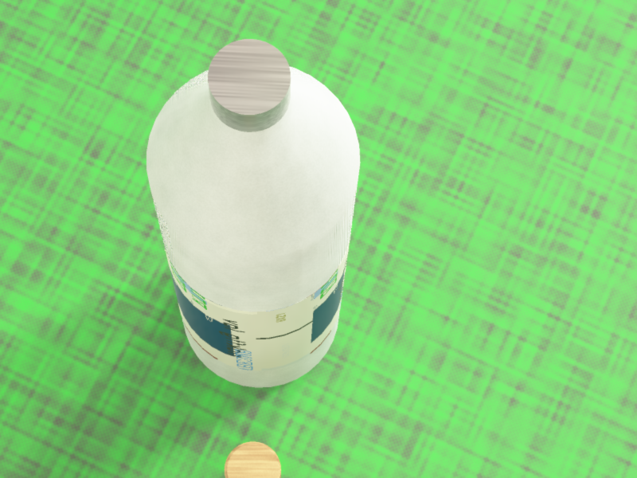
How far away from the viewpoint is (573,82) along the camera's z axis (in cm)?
86.7

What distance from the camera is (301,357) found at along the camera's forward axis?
0.76m

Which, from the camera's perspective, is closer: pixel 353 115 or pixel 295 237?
pixel 295 237

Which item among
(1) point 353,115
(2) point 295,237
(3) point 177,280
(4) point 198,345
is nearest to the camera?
(2) point 295,237

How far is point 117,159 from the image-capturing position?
2.768ft

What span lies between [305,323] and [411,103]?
20.9cm

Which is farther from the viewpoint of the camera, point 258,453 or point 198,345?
point 198,345

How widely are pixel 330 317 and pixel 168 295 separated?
122 millimetres

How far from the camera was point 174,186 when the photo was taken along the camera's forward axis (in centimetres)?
57.6

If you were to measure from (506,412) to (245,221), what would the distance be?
0.943ft

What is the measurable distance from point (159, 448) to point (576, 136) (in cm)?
30.3

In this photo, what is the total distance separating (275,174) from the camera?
554mm

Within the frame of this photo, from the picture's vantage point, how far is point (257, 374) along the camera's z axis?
77.4 centimetres

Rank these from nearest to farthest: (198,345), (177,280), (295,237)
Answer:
(295,237)
(177,280)
(198,345)

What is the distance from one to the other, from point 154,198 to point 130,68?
0.29 meters

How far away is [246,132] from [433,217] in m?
0.32

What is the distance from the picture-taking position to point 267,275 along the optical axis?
60.4 cm

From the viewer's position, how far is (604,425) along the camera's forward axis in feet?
2.63

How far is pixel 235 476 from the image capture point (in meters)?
0.70

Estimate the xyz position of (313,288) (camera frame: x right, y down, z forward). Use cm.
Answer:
(-0.2, 2.2, 65.2)

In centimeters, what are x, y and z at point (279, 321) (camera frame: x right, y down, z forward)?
(-1.8, 3.8, 67.7)

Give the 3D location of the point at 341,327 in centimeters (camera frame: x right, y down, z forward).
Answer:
(1.3, 4.9, 81.5)
